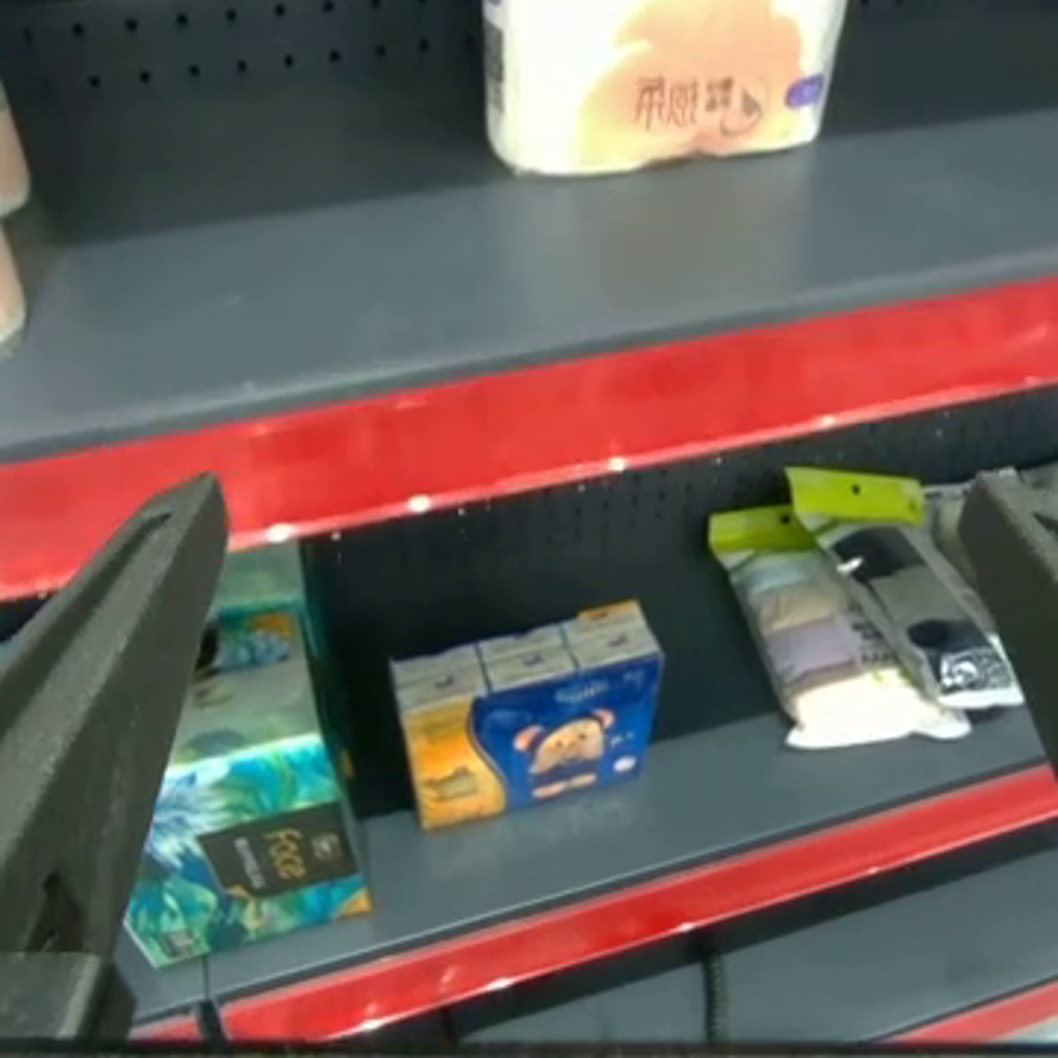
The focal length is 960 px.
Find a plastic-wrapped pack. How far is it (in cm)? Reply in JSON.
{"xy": [853, 700], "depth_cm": 68.9}
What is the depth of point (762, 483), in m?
0.828
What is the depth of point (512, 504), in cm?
76.5
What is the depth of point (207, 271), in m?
0.372
